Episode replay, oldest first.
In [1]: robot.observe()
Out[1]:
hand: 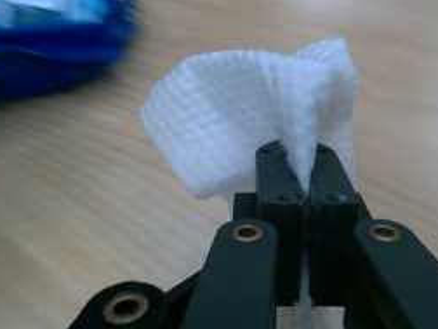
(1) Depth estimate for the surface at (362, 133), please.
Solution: 20.3 cm
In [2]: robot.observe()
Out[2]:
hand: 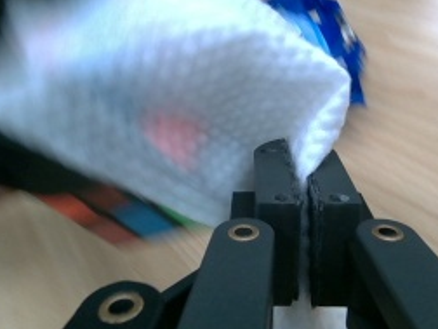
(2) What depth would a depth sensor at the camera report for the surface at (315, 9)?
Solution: 35.1 cm
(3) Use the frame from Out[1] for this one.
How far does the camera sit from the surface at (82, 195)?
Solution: 20.7 cm
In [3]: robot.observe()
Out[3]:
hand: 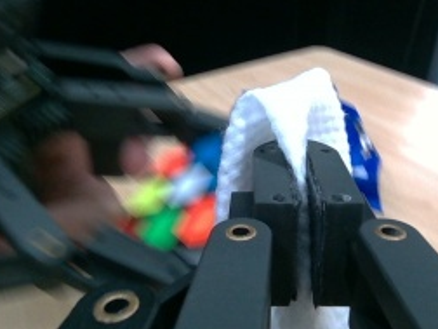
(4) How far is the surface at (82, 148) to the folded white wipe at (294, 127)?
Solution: 11.4 cm
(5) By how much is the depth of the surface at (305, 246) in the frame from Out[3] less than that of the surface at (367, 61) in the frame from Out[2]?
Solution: 23.7 cm
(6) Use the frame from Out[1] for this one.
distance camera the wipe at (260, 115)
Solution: 11.0 cm
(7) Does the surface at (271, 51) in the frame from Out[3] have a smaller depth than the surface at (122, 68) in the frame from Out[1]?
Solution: no
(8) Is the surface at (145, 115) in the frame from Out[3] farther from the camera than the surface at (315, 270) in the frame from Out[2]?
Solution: yes
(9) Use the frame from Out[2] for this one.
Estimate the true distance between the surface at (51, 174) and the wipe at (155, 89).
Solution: 4.9 cm
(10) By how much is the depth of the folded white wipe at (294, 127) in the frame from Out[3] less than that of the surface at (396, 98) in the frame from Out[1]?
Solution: 12.4 cm
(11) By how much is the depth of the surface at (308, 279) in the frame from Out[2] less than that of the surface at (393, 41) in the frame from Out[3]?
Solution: 120.2 cm
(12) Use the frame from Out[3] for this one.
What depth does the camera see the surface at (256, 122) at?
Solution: 9.7 cm
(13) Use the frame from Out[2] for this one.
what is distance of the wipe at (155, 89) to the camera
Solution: 11.1 cm
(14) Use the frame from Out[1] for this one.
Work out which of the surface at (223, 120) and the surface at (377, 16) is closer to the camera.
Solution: the surface at (223, 120)
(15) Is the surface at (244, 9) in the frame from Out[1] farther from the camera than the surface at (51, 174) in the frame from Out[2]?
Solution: yes
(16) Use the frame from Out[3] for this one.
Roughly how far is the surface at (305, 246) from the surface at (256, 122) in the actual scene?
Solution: 3.4 cm
